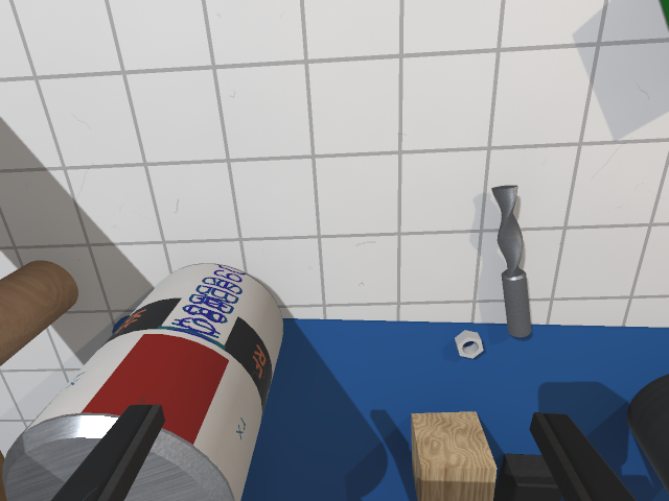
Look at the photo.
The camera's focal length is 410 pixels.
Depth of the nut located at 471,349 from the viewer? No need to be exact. 23 centimetres.
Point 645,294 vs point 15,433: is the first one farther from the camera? No.
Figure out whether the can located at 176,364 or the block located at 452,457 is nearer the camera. The can.
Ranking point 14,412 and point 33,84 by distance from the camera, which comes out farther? Point 14,412.
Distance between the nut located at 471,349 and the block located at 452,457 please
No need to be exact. 6 centimetres.
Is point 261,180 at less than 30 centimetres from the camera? Yes.
